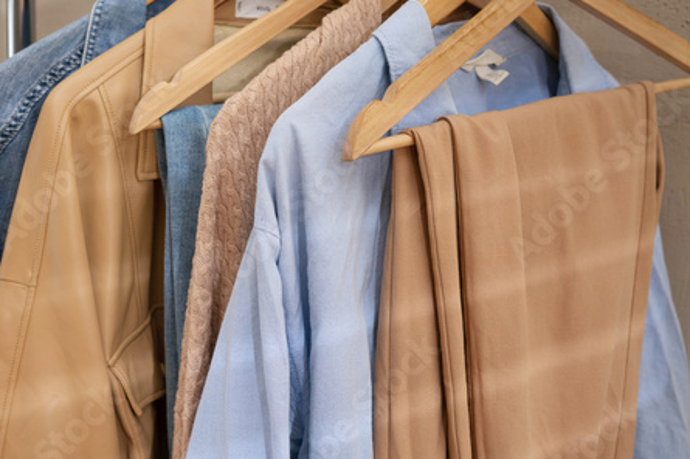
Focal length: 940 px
Q: What's the depth to the white clothing tag located at (255, 5)?
a. 121 cm
b. 712 cm
c. 218 cm
d. 394 cm
A: a
